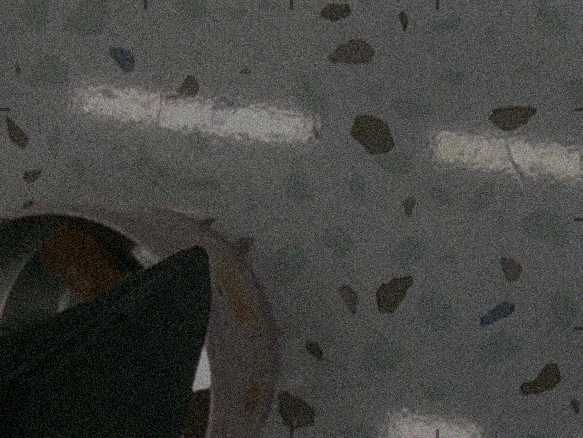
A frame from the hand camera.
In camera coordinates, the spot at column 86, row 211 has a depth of 29.6 centimetres.
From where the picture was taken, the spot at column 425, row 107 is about 31.5 centimetres away.
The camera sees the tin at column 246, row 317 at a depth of 31.1 centimetres.
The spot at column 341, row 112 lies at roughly 32.7 centimetres from the camera.
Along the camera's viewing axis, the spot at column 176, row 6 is 35.2 centimetres out.
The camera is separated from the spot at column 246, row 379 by 30.5 centimetres.
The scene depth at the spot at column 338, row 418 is 32.8 centimetres.
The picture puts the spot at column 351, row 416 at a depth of 32.6 centimetres.
